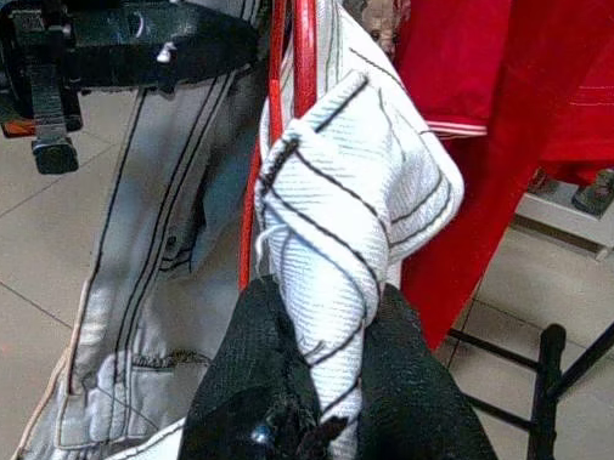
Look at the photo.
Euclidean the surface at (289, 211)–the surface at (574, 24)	20 inches
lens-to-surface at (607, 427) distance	36 inches
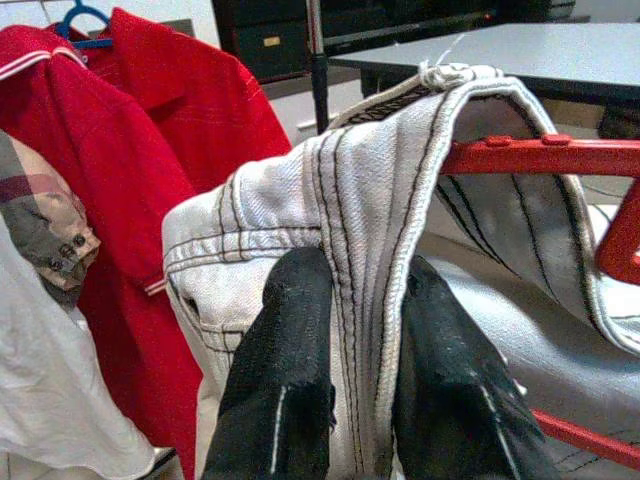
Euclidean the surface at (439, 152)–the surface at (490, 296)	2 inches
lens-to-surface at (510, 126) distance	3 inches
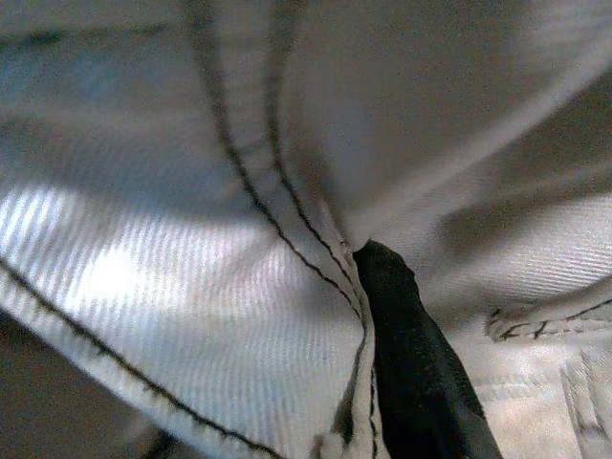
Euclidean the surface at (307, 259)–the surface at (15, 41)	3 inches
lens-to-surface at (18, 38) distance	3 inches
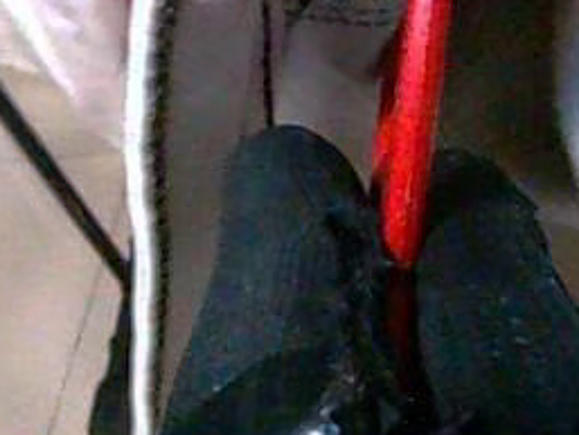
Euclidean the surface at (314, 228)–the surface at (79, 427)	38 inches
